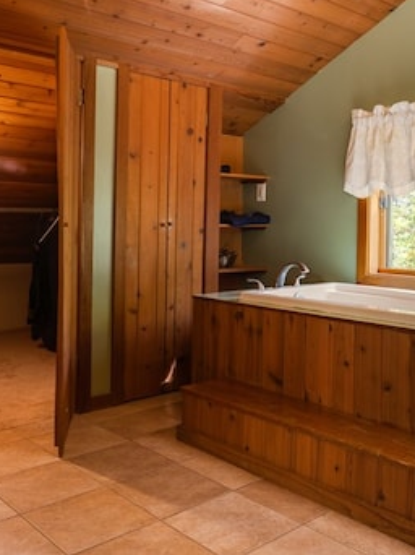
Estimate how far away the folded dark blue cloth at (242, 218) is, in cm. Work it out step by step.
Opposite edges: (219, 218), (271, 219)
True span ≈ 39.5 cm
Span in the image = √((271 - 219)² + (219 - 218)²) = 52 px
Focal length ≈ 600 px
Depth = focal length · true span / span in the image = 600 · 39.5 / 52 = 455.8 cm
